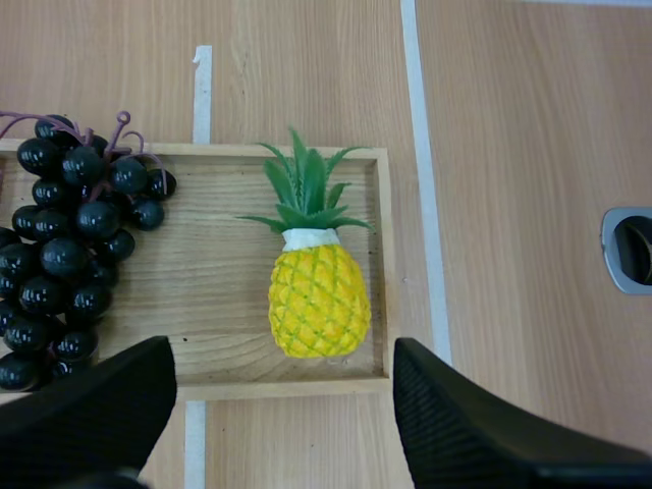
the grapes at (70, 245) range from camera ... 20.6 centimetres.
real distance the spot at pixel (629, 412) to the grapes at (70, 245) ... 37.6 centimetres.
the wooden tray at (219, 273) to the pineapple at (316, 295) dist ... 8.5 centimetres.
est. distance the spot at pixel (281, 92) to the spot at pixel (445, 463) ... 28.1 centimetres.
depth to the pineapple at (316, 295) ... 20.6 centimetres.
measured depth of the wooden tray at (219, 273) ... 26.0 centimetres.
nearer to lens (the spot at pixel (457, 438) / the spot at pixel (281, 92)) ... The spot at pixel (457, 438).
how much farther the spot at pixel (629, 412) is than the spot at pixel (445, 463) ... 20.4 centimetres.
